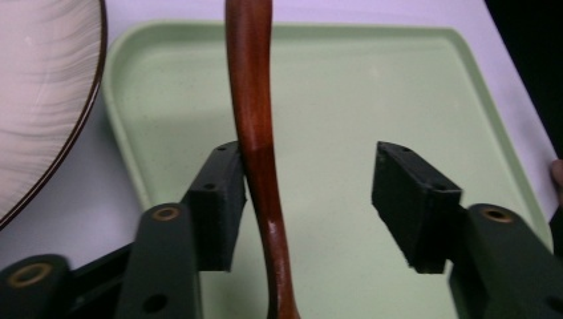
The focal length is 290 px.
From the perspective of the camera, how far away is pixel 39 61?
0.096 metres

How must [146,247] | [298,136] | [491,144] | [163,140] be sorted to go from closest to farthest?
[146,247]
[163,140]
[298,136]
[491,144]

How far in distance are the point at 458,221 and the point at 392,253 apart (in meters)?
0.126

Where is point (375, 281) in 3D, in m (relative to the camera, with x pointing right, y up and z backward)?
(0.056, -0.072, -0.171)

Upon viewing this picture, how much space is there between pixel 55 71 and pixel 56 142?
0.030 m

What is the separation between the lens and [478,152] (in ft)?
0.985

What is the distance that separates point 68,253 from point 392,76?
24.1 cm

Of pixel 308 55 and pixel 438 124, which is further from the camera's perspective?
pixel 438 124

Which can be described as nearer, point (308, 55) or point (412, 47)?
point (308, 55)

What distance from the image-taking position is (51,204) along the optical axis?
10.0 centimetres

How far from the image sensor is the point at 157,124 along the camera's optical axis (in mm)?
124

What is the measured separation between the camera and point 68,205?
10.2cm

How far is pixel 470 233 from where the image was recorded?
64 mm

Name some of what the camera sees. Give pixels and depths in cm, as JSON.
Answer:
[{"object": "handle", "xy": [256, 120], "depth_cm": 8.9}]

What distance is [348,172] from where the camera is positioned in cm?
18.3

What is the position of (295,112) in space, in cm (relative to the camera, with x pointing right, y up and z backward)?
(0.8, 2.8, -17.0)

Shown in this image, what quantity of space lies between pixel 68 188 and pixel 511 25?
64.6 cm

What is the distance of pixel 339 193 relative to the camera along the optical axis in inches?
6.82
